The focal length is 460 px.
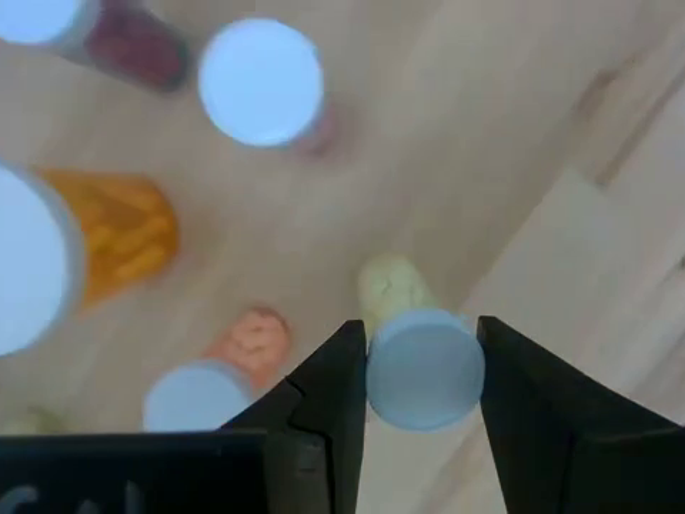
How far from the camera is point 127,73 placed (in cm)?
13.8

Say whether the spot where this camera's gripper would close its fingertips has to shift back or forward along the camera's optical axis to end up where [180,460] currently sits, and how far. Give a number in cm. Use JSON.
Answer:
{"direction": "back", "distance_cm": 7.2}

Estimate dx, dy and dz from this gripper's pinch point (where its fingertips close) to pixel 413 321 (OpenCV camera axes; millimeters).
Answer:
(-3, -7, -16)

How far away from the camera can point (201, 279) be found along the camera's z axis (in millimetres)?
171

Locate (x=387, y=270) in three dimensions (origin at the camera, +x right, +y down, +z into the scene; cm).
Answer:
(1.5, 0.4, 14.8)

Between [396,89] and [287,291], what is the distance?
8.0 centimetres

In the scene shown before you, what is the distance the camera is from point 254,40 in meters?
0.097

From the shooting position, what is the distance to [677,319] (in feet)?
0.675

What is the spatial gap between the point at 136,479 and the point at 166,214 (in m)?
0.138

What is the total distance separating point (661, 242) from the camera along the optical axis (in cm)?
20.1

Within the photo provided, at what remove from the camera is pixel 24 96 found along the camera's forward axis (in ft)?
0.543

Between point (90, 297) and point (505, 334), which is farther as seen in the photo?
point (90, 297)

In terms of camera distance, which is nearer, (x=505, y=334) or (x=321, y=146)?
(x=505, y=334)

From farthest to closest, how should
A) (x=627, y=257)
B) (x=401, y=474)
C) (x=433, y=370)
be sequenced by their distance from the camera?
(x=401, y=474), (x=627, y=257), (x=433, y=370)

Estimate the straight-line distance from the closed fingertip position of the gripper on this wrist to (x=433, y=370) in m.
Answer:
0.016

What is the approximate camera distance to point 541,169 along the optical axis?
200mm

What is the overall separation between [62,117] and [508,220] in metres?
0.179

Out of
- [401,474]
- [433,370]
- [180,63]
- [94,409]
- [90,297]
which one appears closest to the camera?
[433,370]

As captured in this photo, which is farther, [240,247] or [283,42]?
[240,247]

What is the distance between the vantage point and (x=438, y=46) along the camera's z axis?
0.501 ft

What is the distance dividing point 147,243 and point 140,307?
33mm

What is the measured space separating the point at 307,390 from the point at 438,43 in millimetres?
128

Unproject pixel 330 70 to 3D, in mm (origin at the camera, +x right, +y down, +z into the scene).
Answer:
(-4, -63, 156)

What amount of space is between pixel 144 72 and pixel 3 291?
0.244 feet

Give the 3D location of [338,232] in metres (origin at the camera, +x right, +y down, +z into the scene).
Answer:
(-0.001, -0.009, 0.165)

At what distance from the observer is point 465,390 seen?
9.3 cm

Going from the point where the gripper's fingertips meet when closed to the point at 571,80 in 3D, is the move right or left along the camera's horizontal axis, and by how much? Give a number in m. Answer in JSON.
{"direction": "right", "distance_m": 0.060}
